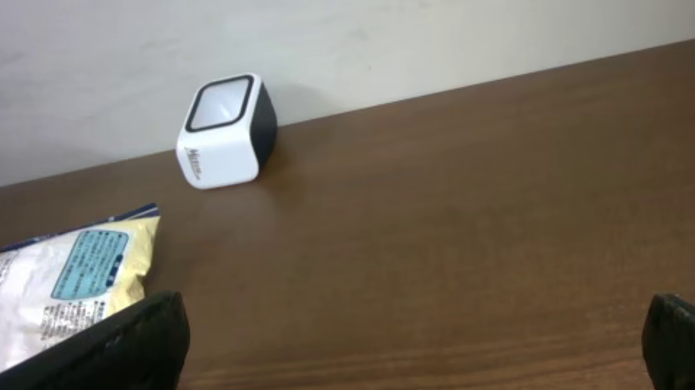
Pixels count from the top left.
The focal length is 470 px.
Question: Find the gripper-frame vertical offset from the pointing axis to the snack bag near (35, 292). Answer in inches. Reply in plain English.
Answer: The up/down offset of the snack bag near (35, 292) from the tool axis, in the tool frame, is 6 inches down.

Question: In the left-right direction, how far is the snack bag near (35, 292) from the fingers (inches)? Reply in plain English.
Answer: The lateral offset of the snack bag near (35, 292) from the gripper fingertips is 10 inches to the left.

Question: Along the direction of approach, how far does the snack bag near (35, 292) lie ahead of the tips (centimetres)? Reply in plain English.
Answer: In the gripper's forward direction, the gap from the tips to the snack bag near (35, 292) measures 18 centimetres.

